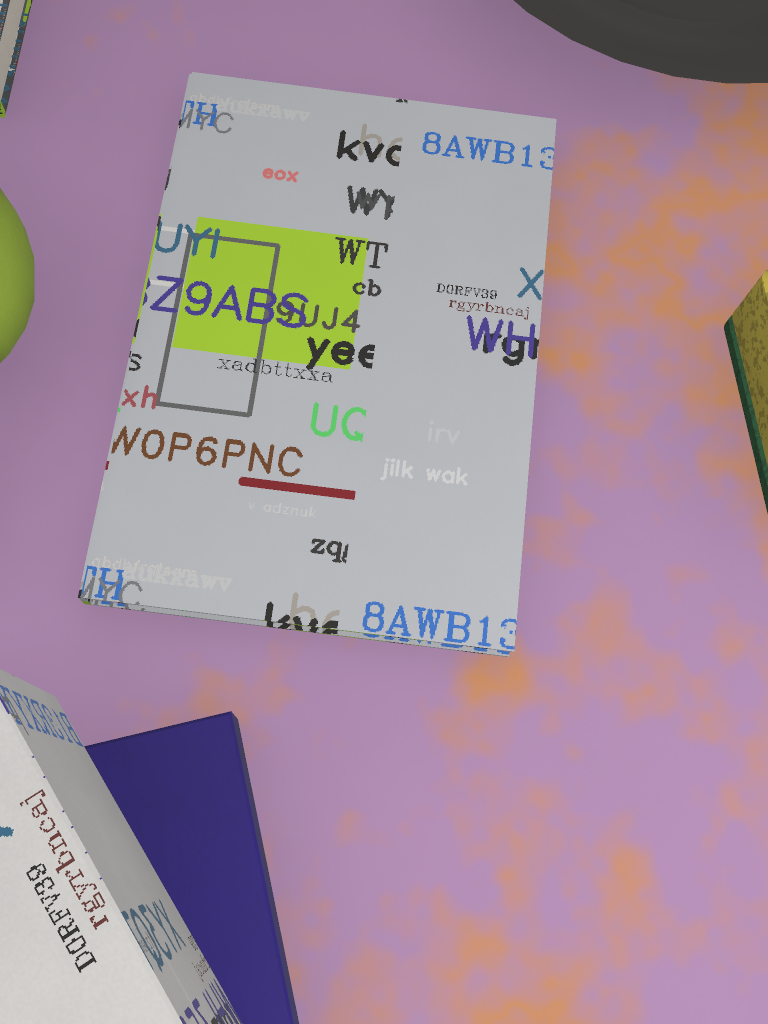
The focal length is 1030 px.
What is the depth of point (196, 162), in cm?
31.8
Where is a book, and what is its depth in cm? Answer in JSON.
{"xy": [332, 370], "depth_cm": 29.9}
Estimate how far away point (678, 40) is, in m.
0.340
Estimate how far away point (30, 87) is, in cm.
33.5
